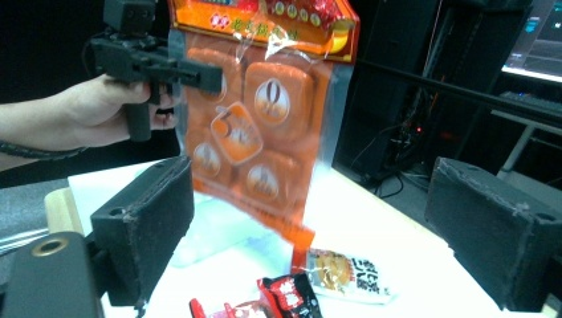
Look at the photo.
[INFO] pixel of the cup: Not found.
[INFO] the surface at (506, 68) depth (from camera) (centimetres): 132.7
[INFO] the surface at (366, 194) camera depth (centimetres): 63.9
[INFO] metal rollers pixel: Not found.
